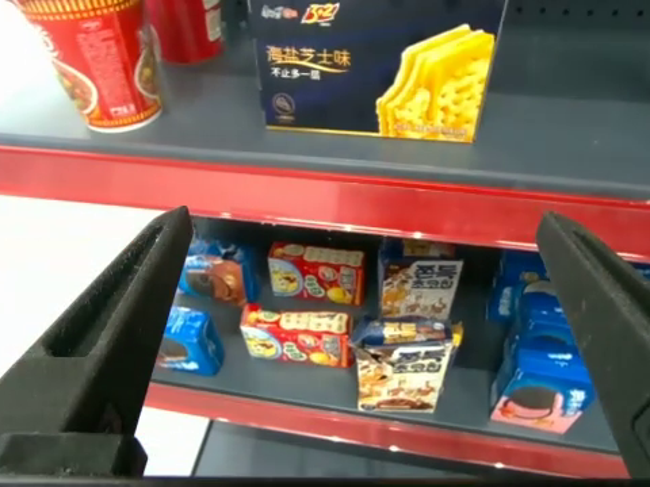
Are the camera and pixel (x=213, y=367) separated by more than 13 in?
yes
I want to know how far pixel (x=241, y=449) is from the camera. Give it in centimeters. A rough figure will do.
98 cm from the camera.
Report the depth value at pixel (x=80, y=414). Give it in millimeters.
Depth: 70 mm.
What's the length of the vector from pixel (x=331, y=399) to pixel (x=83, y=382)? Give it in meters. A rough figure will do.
They're about 0.59 m apart.
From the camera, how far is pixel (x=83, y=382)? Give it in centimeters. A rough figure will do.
Around 7 cm.
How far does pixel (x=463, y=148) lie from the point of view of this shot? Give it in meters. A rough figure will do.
It's roughly 0.33 m from the lens.
